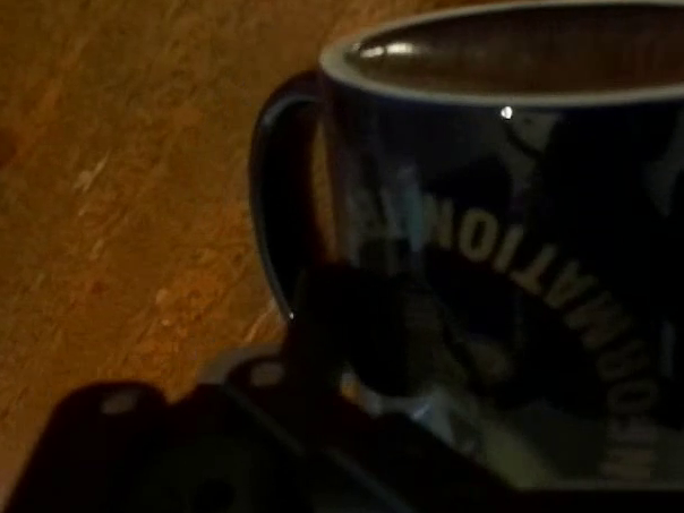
Looking through the camera, pixel (91, 197) is about 22.6 cm away.
Given pixel (152, 393) and pixel (466, 20), the farther one from the lens is pixel (466, 20).
The z-distance from the camera to pixel (558, 422) is 13.7 cm.
